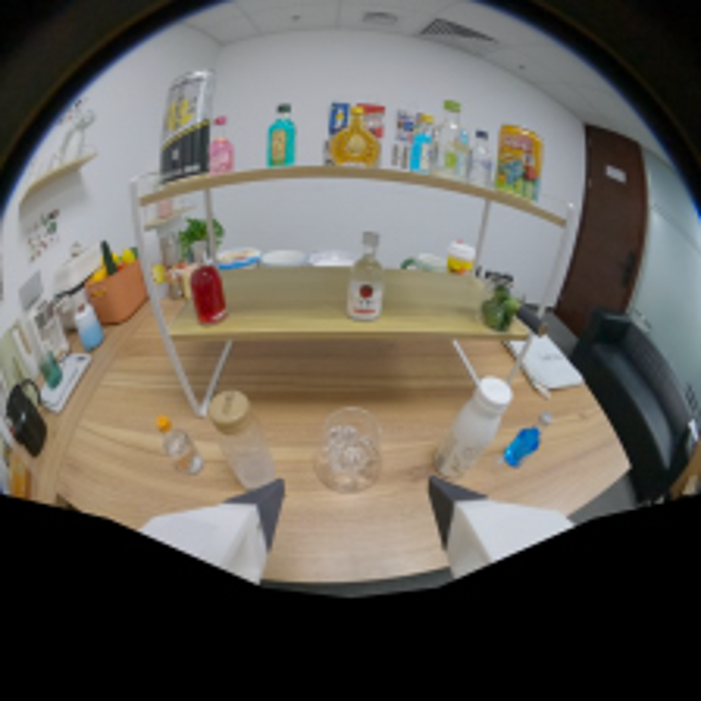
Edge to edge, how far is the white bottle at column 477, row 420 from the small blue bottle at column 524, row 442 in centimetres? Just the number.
8
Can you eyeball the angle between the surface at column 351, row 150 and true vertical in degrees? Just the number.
0
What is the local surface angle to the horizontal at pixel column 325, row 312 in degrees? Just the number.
1
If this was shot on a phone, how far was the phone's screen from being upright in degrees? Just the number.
38
